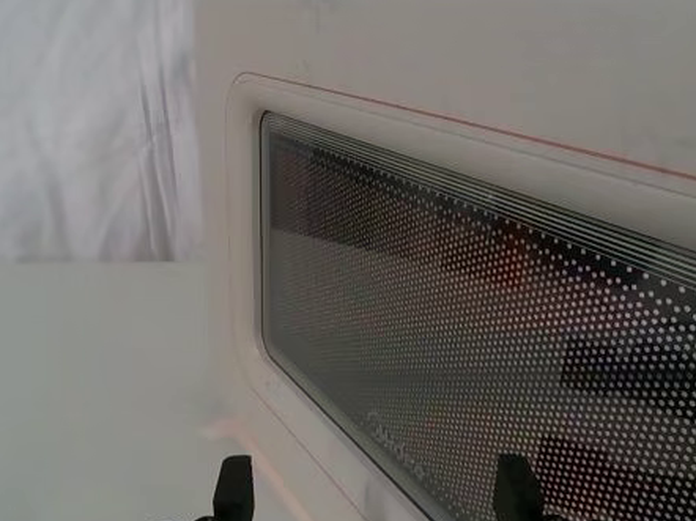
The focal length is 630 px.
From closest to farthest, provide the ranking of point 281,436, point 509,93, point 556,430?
1. point 509,93
2. point 556,430
3. point 281,436

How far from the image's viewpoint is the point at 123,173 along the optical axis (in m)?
0.670

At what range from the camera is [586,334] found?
0.159 metres

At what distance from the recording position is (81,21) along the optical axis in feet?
2.003

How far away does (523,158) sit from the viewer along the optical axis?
0.155 meters

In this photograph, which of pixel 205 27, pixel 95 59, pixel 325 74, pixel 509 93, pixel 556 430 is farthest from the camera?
pixel 95 59

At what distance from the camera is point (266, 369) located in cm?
32.7

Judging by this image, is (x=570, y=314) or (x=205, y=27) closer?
(x=570, y=314)

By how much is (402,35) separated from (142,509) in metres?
0.272

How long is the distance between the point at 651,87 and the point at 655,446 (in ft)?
0.274

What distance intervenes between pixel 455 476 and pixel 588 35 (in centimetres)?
14.7

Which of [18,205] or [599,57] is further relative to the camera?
[18,205]

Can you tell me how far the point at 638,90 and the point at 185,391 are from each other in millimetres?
363

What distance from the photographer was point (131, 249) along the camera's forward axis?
69.9 cm

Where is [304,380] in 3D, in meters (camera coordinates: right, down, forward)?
(-0.021, 0.057, 0.299)

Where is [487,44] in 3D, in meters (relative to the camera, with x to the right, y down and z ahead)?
(0.035, -0.054, 0.157)

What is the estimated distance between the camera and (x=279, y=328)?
314 mm

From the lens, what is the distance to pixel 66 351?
0.469 meters

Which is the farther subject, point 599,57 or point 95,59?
point 95,59

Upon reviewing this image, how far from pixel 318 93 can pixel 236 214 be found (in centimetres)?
11.1

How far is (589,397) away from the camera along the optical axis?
162 millimetres

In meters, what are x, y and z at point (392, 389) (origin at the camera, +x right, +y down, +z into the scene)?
(0.017, 0.049, 0.238)

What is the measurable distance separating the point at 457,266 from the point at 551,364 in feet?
0.137
